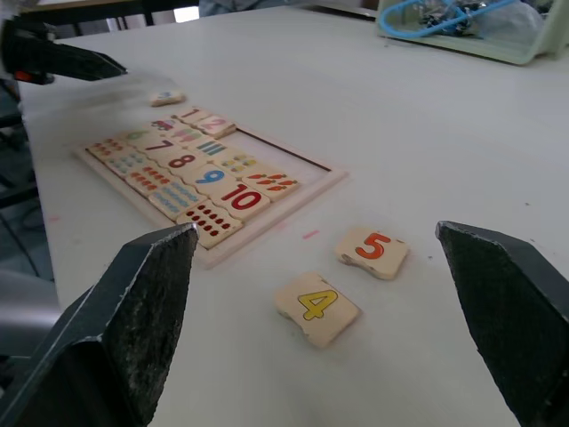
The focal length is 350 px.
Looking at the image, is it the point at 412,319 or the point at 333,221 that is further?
the point at 333,221

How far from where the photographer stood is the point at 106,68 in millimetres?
386

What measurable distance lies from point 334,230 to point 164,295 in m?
0.145

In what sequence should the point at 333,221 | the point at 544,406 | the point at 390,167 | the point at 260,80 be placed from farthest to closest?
the point at 260,80 > the point at 390,167 > the point at 333,221 > the point at 544,406

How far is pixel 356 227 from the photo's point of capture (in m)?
0.208

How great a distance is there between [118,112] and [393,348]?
0.354m

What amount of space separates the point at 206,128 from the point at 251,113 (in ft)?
0.178

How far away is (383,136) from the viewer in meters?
0.296

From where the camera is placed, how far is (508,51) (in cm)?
43.8

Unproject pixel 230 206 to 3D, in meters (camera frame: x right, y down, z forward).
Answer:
(-0.033, -0.005, 0.223)

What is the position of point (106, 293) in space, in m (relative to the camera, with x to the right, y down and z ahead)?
(-0.032, 0.014, 0.062)

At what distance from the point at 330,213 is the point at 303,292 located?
0.222ft

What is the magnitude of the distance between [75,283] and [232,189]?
10.7 centimetres

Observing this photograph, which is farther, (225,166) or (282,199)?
(225,166)

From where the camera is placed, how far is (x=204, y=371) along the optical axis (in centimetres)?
14.5

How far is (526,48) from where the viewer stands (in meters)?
0.450

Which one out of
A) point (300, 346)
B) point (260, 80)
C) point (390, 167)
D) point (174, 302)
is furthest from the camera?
point (260, 80)

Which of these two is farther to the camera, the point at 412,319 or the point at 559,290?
the point at 412,319

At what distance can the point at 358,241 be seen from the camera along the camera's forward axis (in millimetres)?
196

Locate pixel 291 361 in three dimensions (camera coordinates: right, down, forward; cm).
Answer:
(0.4, 6.2, 14.7)

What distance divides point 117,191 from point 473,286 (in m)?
0.236

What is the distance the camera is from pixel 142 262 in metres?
0.068

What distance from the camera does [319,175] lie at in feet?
0.833
